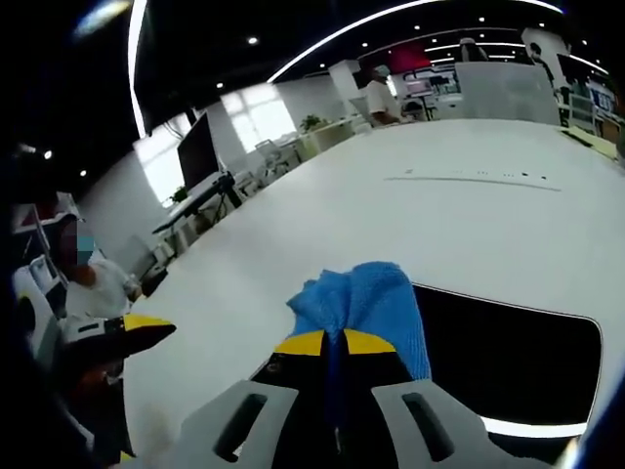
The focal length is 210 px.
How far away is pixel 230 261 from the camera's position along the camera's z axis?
0.307m

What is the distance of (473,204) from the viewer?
0.604 feet

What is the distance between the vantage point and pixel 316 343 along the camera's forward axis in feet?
0.288

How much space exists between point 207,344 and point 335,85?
6708 millimetres

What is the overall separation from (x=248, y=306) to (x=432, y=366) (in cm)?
18.1

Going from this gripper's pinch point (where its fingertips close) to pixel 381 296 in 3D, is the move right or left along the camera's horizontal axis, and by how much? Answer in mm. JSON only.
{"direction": "right", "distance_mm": 24}

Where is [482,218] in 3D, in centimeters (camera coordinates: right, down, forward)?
(15.9, -2.3, 16.3)

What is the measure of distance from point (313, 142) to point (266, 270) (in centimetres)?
341.8

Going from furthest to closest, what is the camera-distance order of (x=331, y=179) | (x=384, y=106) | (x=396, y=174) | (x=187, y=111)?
(x=384, y=106) > (x=187, y=111) > (x=331, y=179) > (x=396, y=174)

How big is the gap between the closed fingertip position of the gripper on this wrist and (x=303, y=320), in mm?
27

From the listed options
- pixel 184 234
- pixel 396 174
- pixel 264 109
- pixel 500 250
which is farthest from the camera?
pixel 264 109

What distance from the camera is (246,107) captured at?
384.5cm

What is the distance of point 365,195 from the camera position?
0.985 feet

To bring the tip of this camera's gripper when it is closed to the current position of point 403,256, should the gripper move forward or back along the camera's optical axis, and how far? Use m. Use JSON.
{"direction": "forward", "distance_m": 0.046}

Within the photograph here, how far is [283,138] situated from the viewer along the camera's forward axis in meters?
4.539

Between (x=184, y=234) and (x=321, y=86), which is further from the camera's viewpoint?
(x=321, y=86)

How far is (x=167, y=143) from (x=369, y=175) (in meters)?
4.450

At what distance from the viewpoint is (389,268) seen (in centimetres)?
13.2

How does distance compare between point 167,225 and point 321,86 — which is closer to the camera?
point 167,225

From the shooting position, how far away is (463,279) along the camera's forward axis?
12.7cm

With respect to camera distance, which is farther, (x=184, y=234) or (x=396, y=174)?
(x=184, y=234)

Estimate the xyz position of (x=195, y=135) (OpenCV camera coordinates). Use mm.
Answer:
(-466, -382, 565)

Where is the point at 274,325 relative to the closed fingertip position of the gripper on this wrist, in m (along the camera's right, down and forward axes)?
(-0.055, 0.019, 0.039)

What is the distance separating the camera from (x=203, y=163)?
0.593 m

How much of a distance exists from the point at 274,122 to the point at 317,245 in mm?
5155

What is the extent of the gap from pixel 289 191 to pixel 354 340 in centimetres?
43.6

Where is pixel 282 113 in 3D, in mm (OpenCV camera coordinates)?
(-1067, -3205, 4402)
